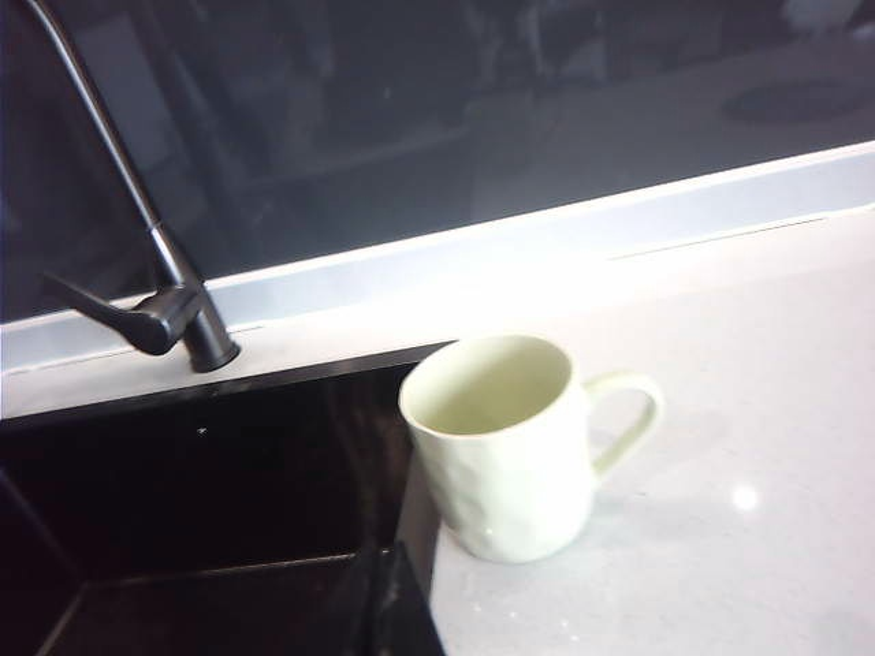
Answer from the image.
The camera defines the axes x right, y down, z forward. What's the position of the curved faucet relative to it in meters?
(-0.233, -0.013, 0.551)

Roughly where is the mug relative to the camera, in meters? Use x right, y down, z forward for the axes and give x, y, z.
(0.029, 0.048, 0.355)

